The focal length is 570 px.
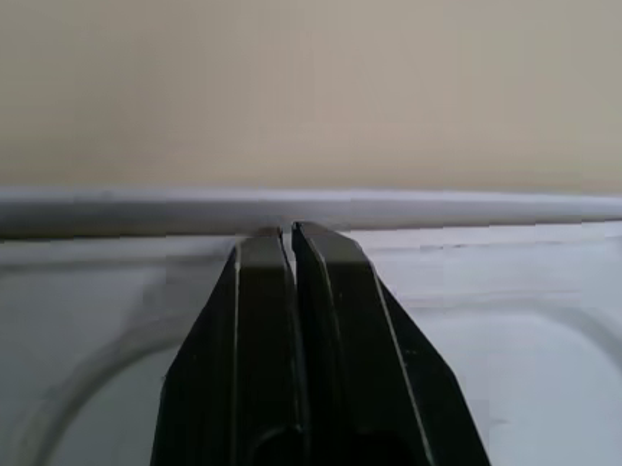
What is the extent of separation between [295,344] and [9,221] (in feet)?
0.175

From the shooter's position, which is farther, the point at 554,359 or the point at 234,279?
the point at 554,359

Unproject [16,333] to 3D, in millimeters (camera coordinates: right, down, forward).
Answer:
(-45, 16, 84)

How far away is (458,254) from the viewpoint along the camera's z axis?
11.6 cm

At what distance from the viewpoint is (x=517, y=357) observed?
4.53 inches

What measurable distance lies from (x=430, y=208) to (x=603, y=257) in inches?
1.56

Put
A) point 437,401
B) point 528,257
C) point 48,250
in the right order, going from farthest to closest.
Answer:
point 528,257 → point 48,250 → point 437,401

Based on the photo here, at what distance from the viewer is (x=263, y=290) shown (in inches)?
2.87

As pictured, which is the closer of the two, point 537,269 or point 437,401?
point 437,401

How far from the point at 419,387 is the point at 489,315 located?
0.179ft

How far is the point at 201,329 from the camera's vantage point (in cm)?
6.9

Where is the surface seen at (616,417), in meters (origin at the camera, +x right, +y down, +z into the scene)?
(0.059, 0.036, 0.119)

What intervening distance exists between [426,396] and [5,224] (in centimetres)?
6.9

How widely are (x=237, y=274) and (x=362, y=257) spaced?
0.018 meters

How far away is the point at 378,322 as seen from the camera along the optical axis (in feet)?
0.230

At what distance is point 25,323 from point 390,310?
55mm

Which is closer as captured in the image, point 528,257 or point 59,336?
point 59,336

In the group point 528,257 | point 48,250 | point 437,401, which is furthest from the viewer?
point 528,257

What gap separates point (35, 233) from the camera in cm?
9.1

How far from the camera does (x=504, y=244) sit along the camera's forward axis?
0.120 metres

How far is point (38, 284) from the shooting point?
86mm

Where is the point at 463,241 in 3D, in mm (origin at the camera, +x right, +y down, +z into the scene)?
(30, 2, 117)

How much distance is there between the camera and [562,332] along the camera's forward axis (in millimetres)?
119
